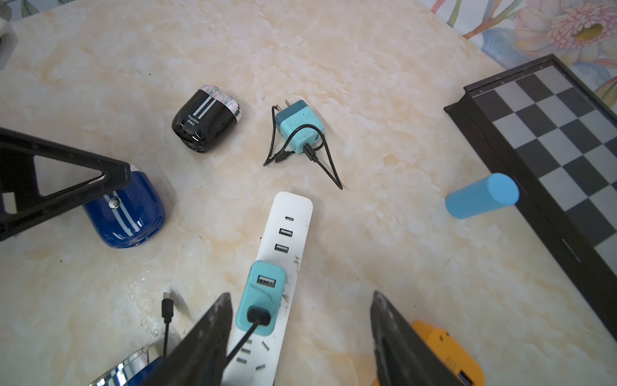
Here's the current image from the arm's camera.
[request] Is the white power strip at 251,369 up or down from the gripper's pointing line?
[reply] down
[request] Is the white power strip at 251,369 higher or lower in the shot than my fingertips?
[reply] lower
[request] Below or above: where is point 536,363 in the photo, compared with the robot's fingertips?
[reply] below
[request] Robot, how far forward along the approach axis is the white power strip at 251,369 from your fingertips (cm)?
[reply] 3.7 centimeters
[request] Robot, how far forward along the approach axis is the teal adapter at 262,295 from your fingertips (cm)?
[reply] 3.7 centimeters
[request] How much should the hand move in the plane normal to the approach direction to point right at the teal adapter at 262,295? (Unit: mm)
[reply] 27 millimeters left and 39 millimeters down
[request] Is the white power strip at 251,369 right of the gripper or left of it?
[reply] left
